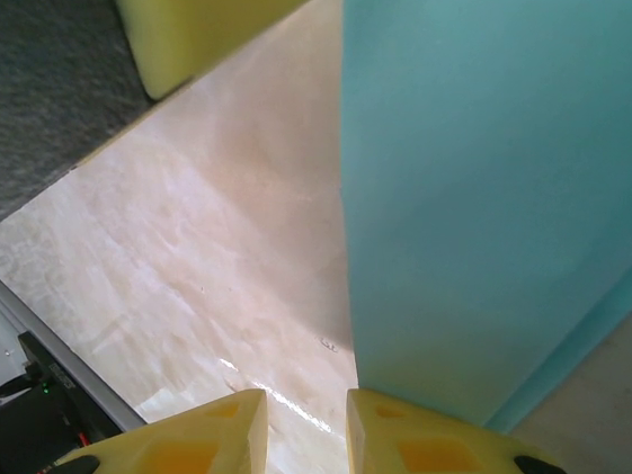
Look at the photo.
Comparing how far the surface at 19,449 and the surface at 174,302 are from the camera, the nearer is the surface at 174,302.
In camera coordinates, the surface at 595,435 has a depth of 7 cm.
In this image, the depth of the surface at 466,250 is roughly 7 cm.
